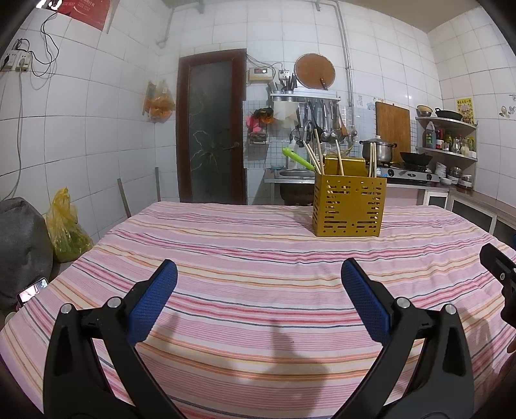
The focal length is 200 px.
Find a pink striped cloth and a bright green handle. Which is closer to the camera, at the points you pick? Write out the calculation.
Pink striped cloth: pixel (258, 330), depth ≈ 17.7 cm
Bright green handle: pixel (287, 151), depth ≈ 40.5 cm
Comparison: 17.7 < 40.5
Closer to the camera: pink striped cloth
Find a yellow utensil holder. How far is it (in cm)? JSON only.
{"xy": [348, 204], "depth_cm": 37.5}
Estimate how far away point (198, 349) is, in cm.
14.8
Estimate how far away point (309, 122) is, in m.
1.345
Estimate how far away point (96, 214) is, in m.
0.972
